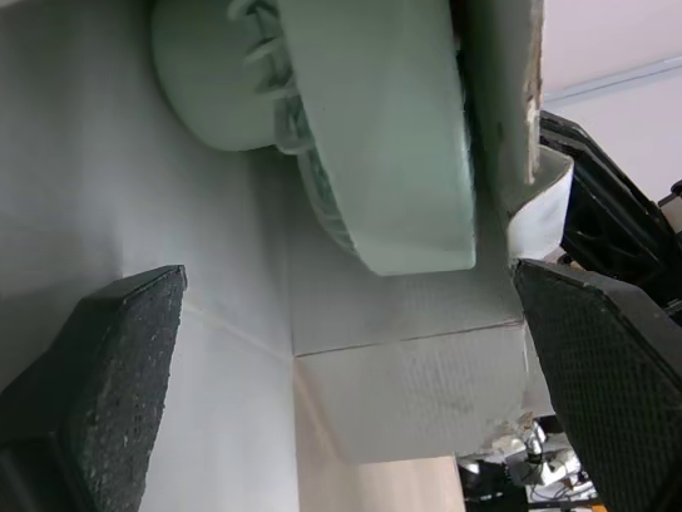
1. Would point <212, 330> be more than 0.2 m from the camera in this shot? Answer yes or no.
no
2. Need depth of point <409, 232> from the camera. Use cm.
About 9.6 cm.
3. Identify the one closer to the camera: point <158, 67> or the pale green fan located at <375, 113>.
That's the pale green fan located at <375, 113>.
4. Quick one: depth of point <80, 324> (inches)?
It's about 2.7 in away.
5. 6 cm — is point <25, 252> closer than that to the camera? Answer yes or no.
no
